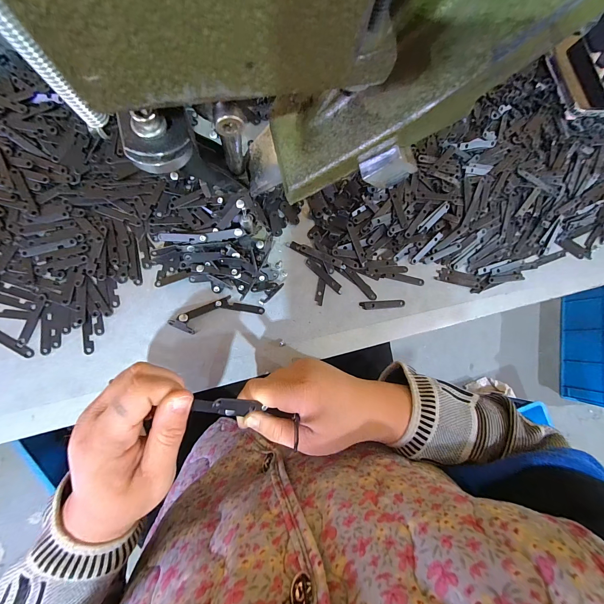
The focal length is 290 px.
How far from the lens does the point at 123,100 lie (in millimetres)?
82

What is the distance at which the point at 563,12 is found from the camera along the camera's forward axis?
0.259ft

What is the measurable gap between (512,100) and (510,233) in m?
0.186

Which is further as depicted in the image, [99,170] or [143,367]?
[99,170]

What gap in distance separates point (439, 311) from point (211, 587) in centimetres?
31.9

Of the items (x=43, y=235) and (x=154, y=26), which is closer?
(x=154, y=26)

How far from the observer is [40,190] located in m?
0.299

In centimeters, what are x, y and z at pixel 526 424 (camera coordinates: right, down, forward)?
(22.6, 12.3, 28.8)

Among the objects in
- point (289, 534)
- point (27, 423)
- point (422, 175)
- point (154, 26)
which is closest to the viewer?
point (154, 26)

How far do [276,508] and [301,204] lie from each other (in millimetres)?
293

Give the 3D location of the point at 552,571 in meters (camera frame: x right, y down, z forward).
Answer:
(0.126, 0.135, 0.145)

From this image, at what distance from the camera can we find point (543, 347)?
4.152 ft

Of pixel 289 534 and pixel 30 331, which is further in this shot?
pixel 30 331

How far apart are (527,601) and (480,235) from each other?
0.330m

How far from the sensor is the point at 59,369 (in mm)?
289

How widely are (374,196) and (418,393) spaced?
221 millimetres

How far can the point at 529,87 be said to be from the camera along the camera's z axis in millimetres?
384

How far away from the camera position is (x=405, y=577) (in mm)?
164

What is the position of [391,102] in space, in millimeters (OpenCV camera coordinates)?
(37, -82, 117)

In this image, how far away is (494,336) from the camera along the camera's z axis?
1.209 metres

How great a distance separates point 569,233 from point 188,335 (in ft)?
1.624

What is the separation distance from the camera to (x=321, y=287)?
1.076 feet

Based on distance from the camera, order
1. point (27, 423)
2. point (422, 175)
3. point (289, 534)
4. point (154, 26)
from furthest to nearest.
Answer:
point (422, 175)
point (27, 423)
point (289, 534)
point (154, 26)
